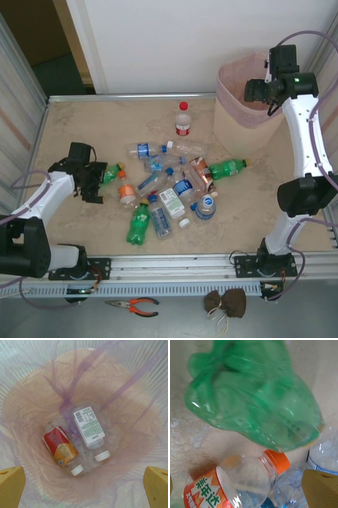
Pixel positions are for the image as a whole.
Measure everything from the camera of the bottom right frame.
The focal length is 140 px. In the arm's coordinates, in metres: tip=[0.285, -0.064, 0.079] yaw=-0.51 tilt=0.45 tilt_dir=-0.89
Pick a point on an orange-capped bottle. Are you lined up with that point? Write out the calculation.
Orange-capped bottle: pixel (241, 482)
Spot straight below the gripper: (210, 426)
Gap right in the picture ≈ 0.019 m
Gap up in the picture ≈ -0.054 m
Picture right, in the arm's axes = (cos(yaw), sin(yaw)) = (cos(-0.51), sin(-0.51)) = (0.873, -0.488)
Picture up, in the arm's axes = (-sin(yaw), cos(yaw)) = (0.488, 0.873)
Move = gap right × picture right + gap up × picture up = 0.019 × (0.873, -0.488) + (-0.054) × (0.488, 0.873) = (-0.010, -0.056) m
Target = tip + move = (0.285, -0.064) + (-0.010, -0.056) = (0.275, -0.120) m
Length of the move = √((-0.010)² + (-0.056)²) = 0.057 m
Lined up (within 0.02 m)? 0.057 ≥ 0.02, so no
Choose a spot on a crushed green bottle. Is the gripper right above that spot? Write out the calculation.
Crushed green bottle: pixel (253, 401)
Spot straight below the gripper: (210, 426)
Gap right in the picture ≈ 0.012 m
Gap up in the picture ≈ 0.049 m
Picture right, in the arm's axes = (cos(yaw), sin(yaw)) = (cos(-0.51), sin(-0.51)) = (0.873, -0.488)
Picture up, in the arm's axes = (-sin(yaw), cos(yaw)) = (0.488, 0.873)
Move = gap right × picture right + gap up × picture up = 0.012 × (0.873, -0.488) + 0.049 × (0.488, 0.873) = (0.034, 0.037) m
Target = tip + move = (0.285, -0.064) + (0.034, 0.037) = (0.319, -0.027) m
Length of the move = √(0.034² + 0.037²) = 0.050 m
Lined up (within 0.02 m)? 0.050 ≥ 0.02, so no
